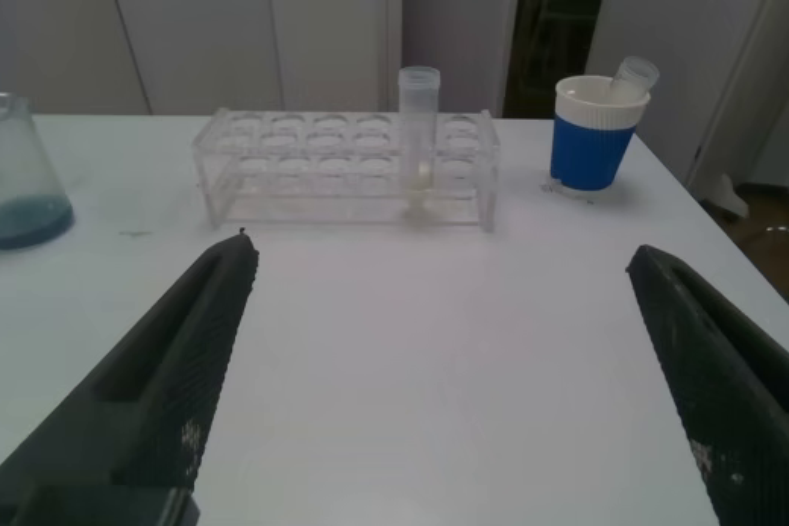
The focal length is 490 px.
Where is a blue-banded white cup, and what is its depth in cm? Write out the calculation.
Position in the image: (595, 122)
Edge pixels: (563, 187), (609, 78)
Size in the image = sqrt((609 - 563)^2 + (187 - 78)^2) = 118 px
True size: about 10.4 cm
Depth = focal length * true size / size in the image = 490 * 10.4 / 118 = 43.2 cm
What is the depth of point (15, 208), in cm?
37.0
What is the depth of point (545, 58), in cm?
265.6
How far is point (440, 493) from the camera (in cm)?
23.8
